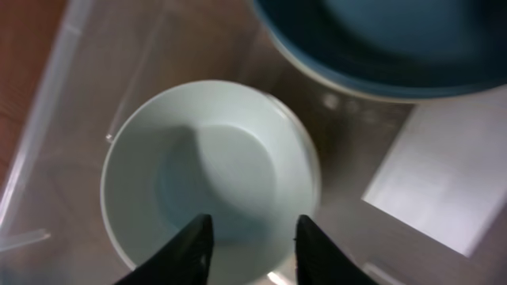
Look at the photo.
<question>To reach the white bowl @ (x=204, y=169) in this image, which way should the blue bowl @ (x=416, y=50) go vertically?</question>
<answer>down</answer>
<question>To place the white bowl @ (x=204, y=169) at the blue bowl @ (x=416, y=50), which direction across the image would it travel, left or right?</question>
<answer>right</answer>
<question>Would the fingertips undershoot the blue bowl @ (x=416, y=50) if the gripper advanced 10 centimeters?</question>
<answer>No.</answer>
